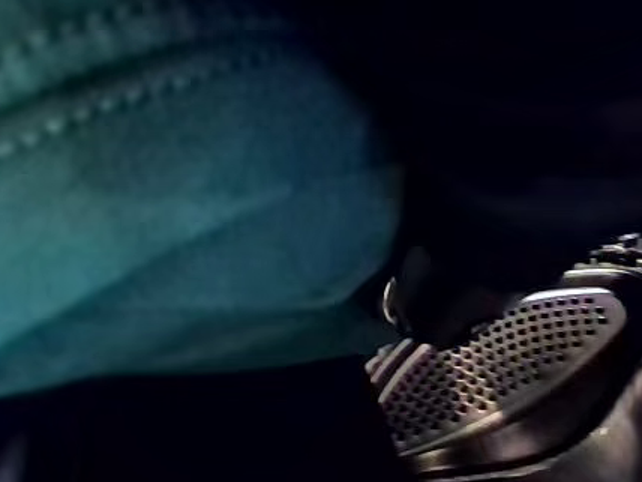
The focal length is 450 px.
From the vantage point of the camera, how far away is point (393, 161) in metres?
0.078

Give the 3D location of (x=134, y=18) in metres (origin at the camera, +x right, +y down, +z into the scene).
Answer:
(-0.025, -0.030, 0.059)

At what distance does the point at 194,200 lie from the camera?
0.064 metres

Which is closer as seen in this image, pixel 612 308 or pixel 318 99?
pixel 318 99

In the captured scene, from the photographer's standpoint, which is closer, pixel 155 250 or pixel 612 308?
pixel 155 250

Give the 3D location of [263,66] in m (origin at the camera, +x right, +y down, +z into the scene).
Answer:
(-0.008, -0.025, 0.063)

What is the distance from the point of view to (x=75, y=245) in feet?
0.197

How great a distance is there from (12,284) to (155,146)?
0.025 meters

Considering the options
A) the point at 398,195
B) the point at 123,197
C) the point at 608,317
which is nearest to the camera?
the point at 123,197

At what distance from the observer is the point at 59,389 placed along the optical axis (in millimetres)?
61

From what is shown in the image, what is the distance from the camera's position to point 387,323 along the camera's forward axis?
0.090 m

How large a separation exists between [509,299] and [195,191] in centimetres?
7.0

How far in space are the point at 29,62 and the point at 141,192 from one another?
22 mm

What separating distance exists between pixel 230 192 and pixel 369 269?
0.098ft

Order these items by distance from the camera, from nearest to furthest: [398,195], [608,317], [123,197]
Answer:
[123,197] → [398,195] → [608,317]

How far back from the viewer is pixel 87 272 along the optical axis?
2.34 inches

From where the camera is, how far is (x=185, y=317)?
0.205ft

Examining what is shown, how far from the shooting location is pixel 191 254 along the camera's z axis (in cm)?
6.4

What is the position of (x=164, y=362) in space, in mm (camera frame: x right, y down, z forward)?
(-22, 17, 63)

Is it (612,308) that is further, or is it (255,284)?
(612,308)

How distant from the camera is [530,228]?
0.078m
